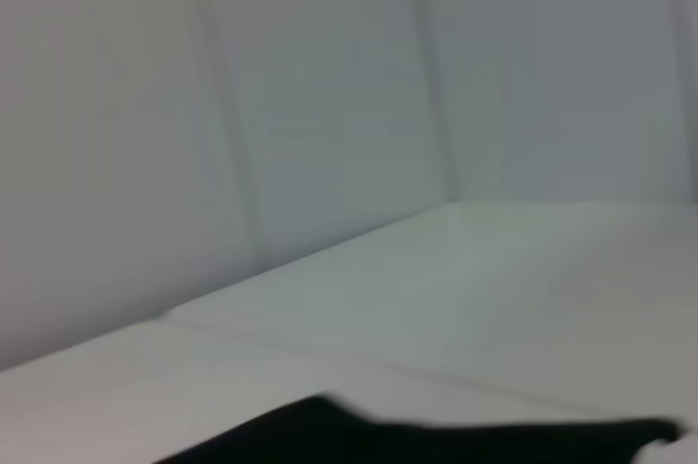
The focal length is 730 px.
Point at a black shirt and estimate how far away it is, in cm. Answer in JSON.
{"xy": [418, 441], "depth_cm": 44.9}
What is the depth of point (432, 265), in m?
0.885
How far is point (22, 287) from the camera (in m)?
0.797
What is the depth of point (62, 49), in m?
0.819
